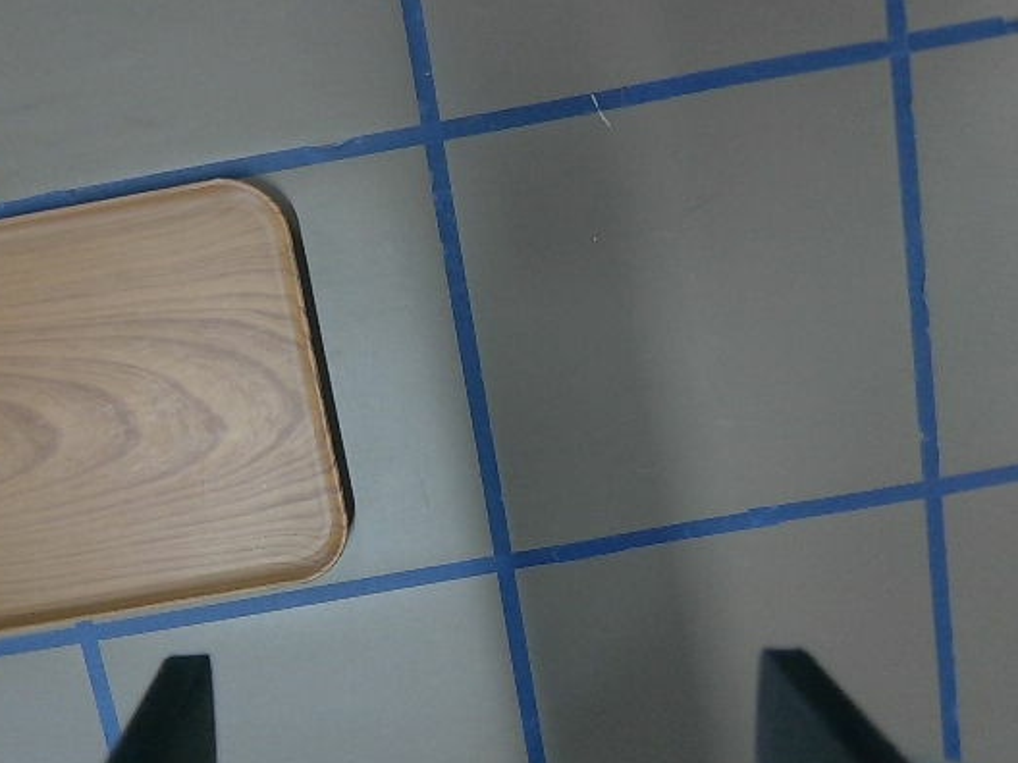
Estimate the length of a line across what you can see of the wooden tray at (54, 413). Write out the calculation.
Real size ~ 22.4 cm
Edge pixels: (15, 218), (82, 613)
Apparent size = sqrt((82 - 15)**2 + (613 - 218)**2) = 401 px
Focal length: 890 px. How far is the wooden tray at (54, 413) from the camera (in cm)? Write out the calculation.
Depth = focal length * real size / apparent size = 890 * 22.4 / 401 = 49.7 cm
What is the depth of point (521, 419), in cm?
49.0
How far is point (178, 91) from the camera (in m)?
0.46
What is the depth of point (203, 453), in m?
0.49
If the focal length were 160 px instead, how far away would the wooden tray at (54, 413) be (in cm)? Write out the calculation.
Depth = focal length * real size / apparent size = 160 * 22.4 / 401 = 8.9 cm
